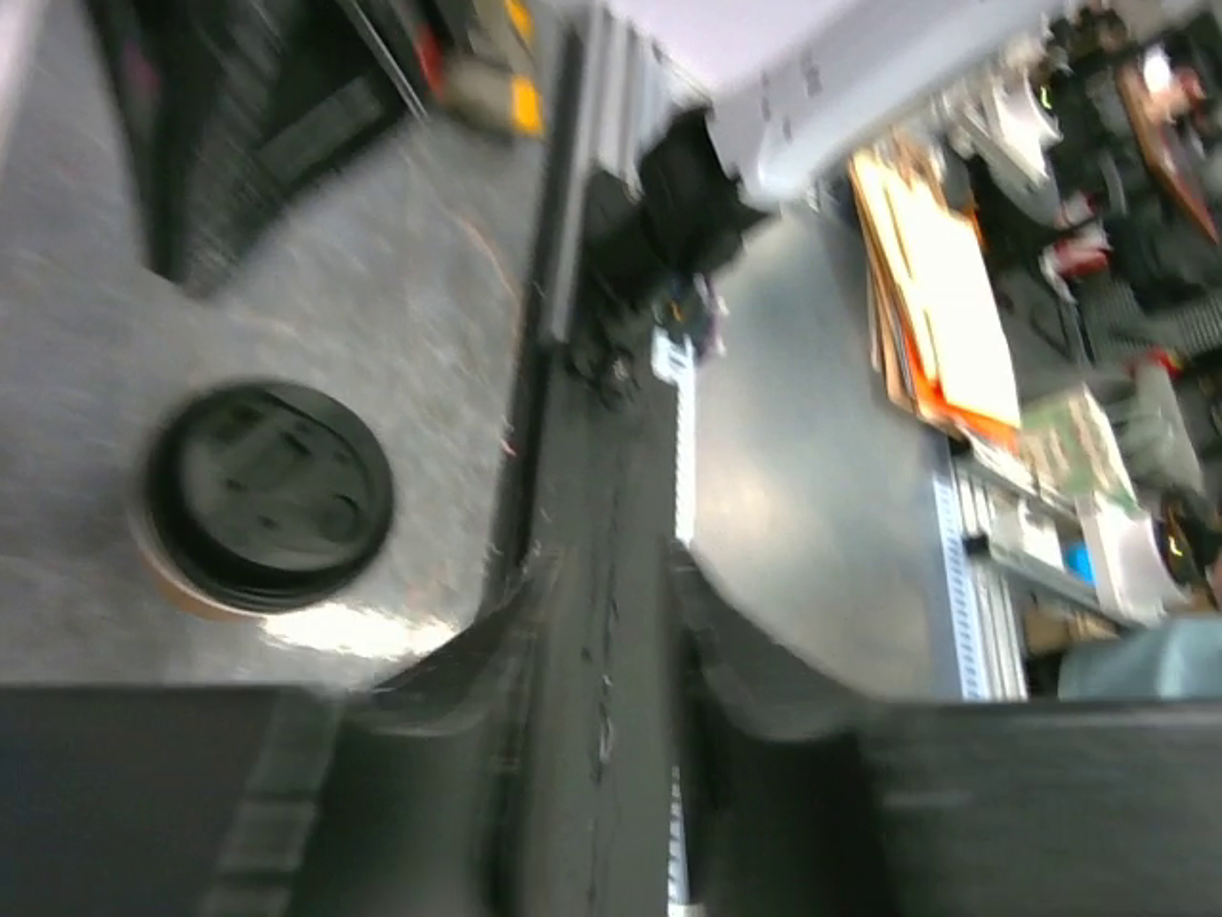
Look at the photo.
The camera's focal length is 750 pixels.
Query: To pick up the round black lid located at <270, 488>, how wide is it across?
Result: about 8.3 centimeters
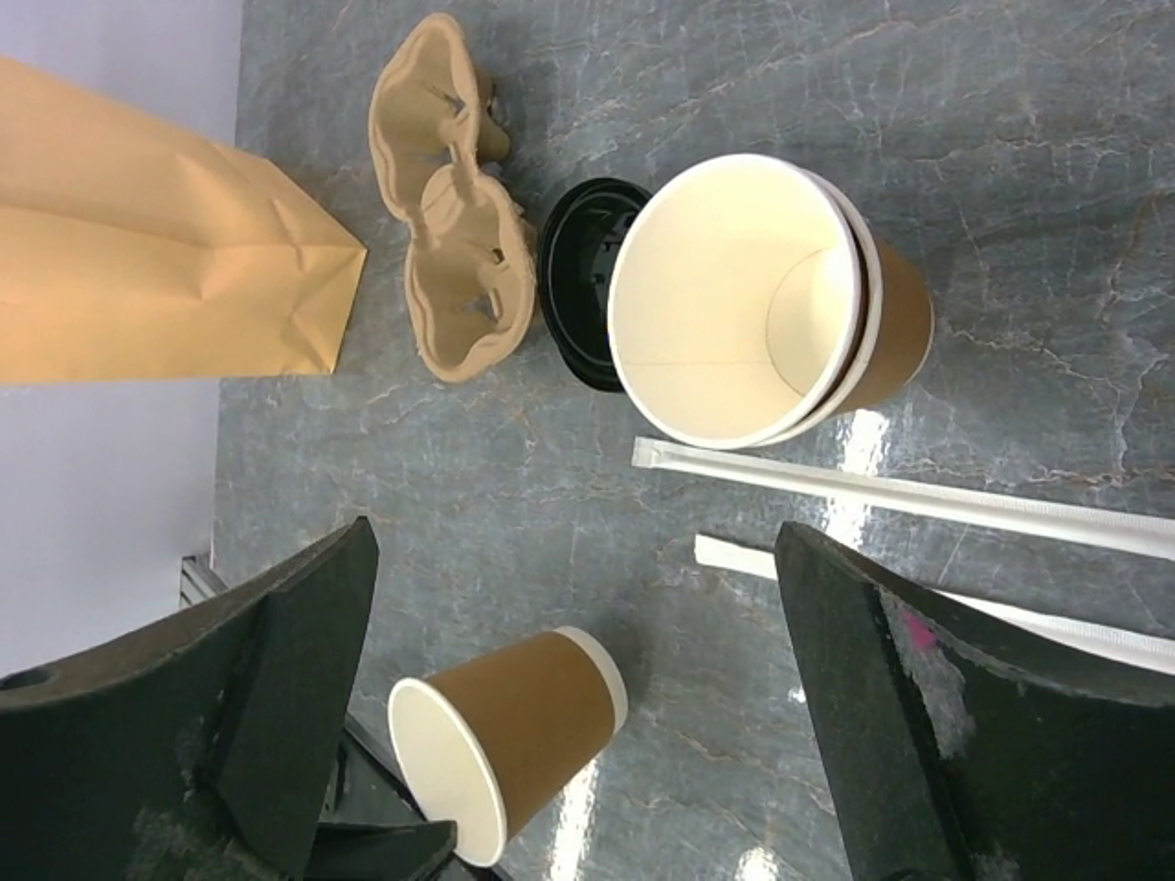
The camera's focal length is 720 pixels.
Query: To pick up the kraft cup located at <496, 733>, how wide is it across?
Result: about 7.0 centimeters
